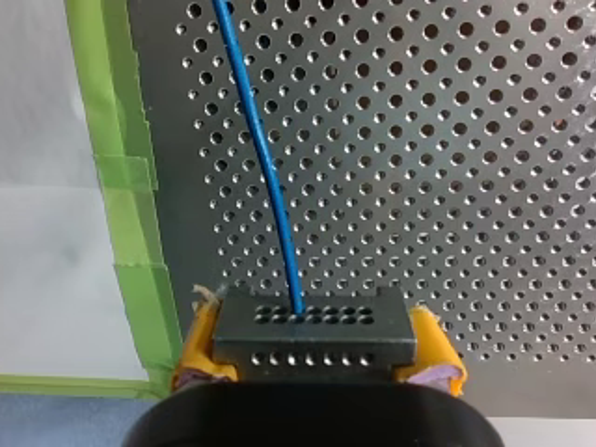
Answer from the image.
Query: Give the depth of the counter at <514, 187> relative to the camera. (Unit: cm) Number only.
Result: 36.3
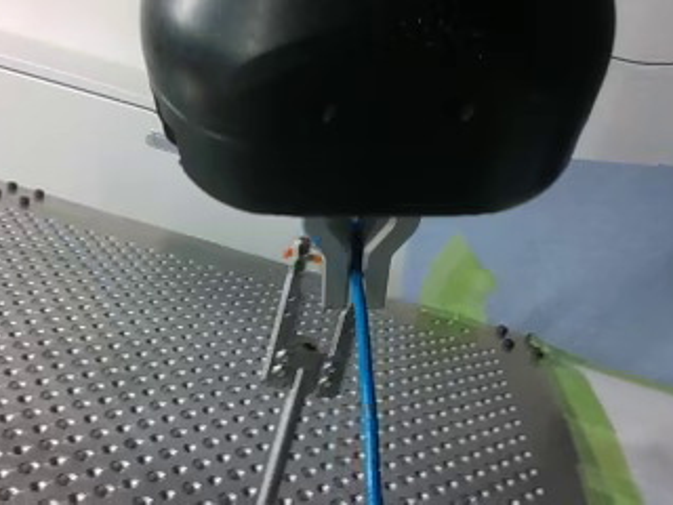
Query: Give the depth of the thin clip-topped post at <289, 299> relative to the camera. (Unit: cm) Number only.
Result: 24.5
